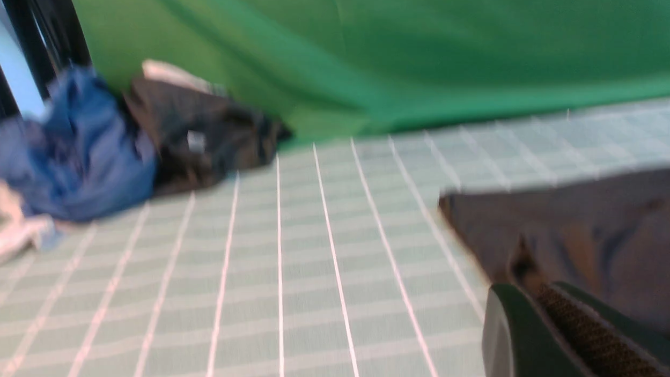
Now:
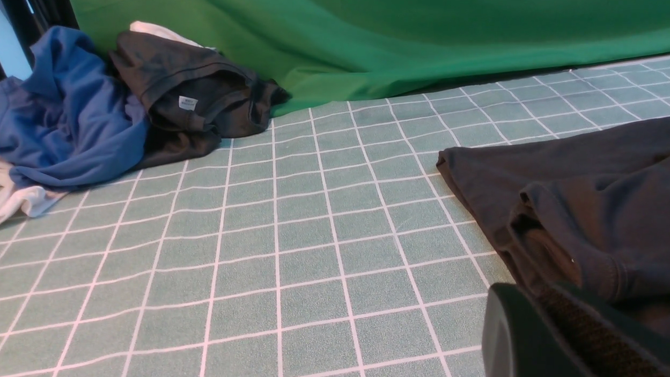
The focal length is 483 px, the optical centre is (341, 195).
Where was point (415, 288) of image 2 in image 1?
[416, 324]
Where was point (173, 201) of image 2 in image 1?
[180, 233]
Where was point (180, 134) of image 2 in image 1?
[188, 168]
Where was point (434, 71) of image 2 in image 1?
[435, 110]
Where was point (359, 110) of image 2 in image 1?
[362, 147]
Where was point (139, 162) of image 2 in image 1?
[147, 194]
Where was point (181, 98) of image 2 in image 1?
[189, 132]
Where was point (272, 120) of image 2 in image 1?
[277, 154]
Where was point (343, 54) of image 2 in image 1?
[347, 93]
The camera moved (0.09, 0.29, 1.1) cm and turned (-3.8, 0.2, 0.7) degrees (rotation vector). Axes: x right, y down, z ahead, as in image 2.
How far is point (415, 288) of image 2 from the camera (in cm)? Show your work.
Same point in image 1: (416, 324)
Lens distortion: small
Corrected for the turn = (416, 324) rotated by (3.8, -0.2, -0.7) degrees = (414, 289)
Disparity in x = 414 - 415 = -1 px, too small to triangulate
Depth by eye ≈ 33.6 cm
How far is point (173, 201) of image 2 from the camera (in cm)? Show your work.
Same point in image 1: (180, 233)
Lens distortion: small
Corrected for the turn = (180, 233) rotated by (3.8, -0.2, -0.7) degrees = (179, 203)
Disparity in x = 179 - 173 = 6 px, too small to triangulate
Depth by eye ≈ 45.9 cm
